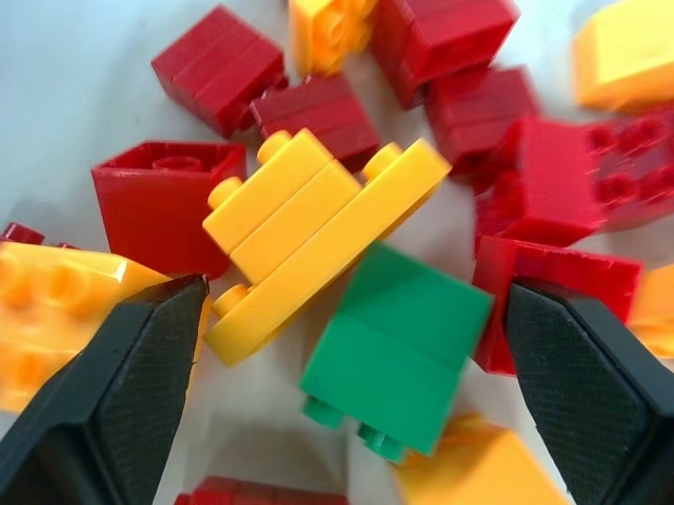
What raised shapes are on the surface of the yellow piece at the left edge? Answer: It has rounded bumps on its surface.
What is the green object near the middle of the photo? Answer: It is a plastic toy building block.
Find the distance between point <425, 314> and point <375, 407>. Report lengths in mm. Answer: 24
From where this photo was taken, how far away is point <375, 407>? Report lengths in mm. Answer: 91
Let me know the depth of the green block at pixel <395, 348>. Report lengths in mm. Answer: 93
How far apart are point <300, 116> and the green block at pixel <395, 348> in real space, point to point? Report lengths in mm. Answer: 72
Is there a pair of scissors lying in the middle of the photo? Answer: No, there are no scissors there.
